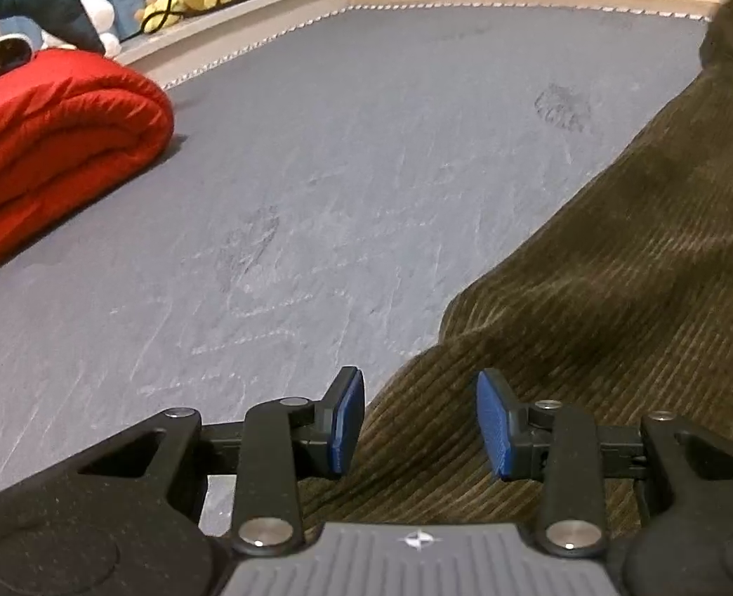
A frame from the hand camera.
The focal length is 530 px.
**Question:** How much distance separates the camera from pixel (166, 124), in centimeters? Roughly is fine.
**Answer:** 76 cm

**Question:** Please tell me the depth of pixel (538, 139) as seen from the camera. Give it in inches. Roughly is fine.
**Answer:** 20 in

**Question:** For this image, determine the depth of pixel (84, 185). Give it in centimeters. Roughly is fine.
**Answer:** 72 cm

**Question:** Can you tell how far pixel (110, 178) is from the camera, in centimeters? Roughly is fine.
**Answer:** 74 cm

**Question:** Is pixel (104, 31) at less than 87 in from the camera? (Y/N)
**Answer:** Y

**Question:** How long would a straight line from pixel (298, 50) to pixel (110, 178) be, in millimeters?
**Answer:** 624 mm

